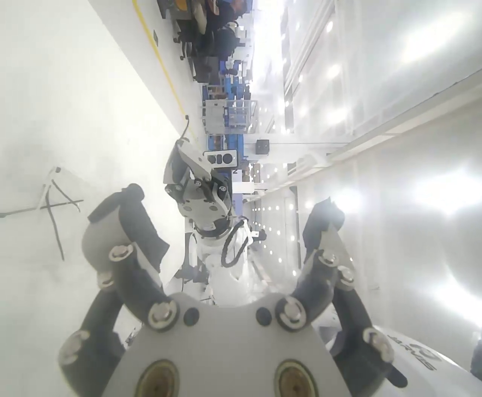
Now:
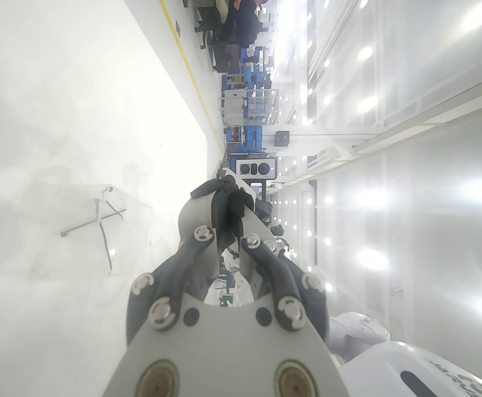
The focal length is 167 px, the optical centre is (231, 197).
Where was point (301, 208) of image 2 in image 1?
[284, 214]
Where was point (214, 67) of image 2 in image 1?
[194, 77]
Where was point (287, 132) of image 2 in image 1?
[267, 141]
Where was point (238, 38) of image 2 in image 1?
[217, 51]
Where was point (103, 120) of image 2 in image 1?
[57, 105]
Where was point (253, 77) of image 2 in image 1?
[233, 88]
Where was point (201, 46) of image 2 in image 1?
[180, 57]
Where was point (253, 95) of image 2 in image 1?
[234, 105]
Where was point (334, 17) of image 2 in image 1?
[305, 38]
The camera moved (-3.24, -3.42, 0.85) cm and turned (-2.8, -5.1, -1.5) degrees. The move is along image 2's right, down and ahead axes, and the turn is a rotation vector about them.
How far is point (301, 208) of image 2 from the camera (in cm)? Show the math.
Match in image 1: (284, 214)
Lens distortion: small
With the camera's turn undone = (284, 214) rotated by (2.8, 5.1, 1.5) degrees = (300, 208)
Disparity in x = 300 - 301 = -1 px, too small to triangulate
Depth by eye ≈ 635.1 cm
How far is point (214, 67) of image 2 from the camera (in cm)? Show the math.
Match in image 1: (194, 77)
Lens distortion: small
With the camera's turn undone = (194, 77) rotated by (2.8, 5.1, 1.5) degrees = (212, 65)
Disparity in x = 212 - 214 = -2 px, too small to triangulate
Depth by eye ≈ 366.2 cm
